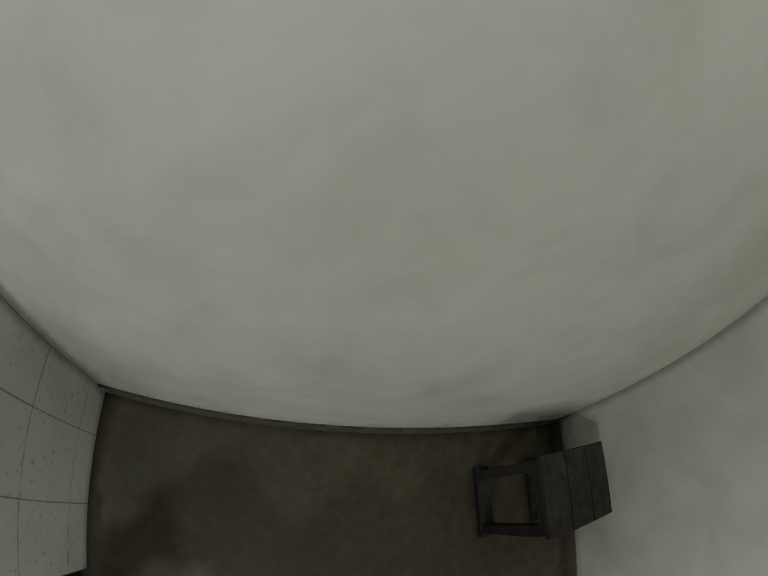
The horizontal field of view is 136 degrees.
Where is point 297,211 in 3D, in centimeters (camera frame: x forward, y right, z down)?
(29.9, -8.4, -7.4)

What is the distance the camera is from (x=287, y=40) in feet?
0.55

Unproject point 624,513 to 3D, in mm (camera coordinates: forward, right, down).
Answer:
(866, 1030, 965)

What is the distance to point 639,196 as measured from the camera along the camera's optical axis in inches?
10.88

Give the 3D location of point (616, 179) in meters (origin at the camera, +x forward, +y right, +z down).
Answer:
(0.262, 0.241, -0.113)

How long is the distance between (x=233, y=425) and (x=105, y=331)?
0.72 metres

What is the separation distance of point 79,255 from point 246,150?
0.34 m

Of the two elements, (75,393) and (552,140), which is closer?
(552,140)

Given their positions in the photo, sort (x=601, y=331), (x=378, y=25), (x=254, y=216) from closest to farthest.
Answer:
(x=378, y=25) → (x=254, y=216) → (x=601, y=331)

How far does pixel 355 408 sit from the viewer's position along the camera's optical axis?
36.04 inches

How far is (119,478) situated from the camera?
2.561 feet

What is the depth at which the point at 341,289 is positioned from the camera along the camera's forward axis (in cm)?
40.8

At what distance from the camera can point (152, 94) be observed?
7.02 inches

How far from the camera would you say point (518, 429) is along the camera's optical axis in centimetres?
142.3

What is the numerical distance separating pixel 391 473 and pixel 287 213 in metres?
1.19

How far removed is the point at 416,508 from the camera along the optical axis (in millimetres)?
1090

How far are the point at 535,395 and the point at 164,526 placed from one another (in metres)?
1.41

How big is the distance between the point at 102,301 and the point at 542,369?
954mm

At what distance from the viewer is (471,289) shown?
0.42 meters

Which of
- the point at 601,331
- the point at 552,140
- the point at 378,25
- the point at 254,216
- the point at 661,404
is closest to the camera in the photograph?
the point at 378,25

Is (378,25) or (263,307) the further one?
(263,307)

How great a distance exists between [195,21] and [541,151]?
295mm

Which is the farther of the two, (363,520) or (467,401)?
(363,520)
